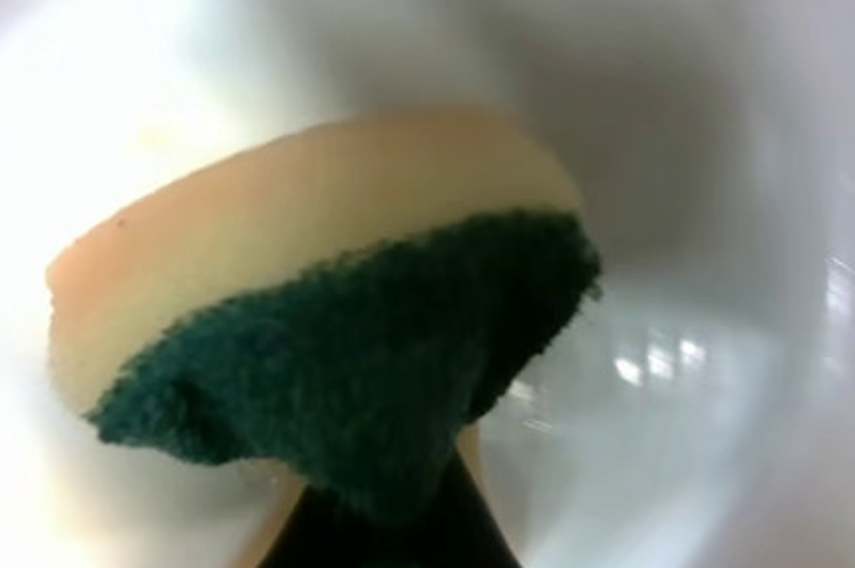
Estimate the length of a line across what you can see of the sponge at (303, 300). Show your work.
Actual size ≈ 5.9 cm
Edge pixels: (183, 458), (453, 107)
Apparent size = √((453 - 183)² + (458 - 107)²) = 443 px
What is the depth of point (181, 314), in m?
0.079
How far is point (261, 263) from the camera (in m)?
0.078
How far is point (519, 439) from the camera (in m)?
0.104
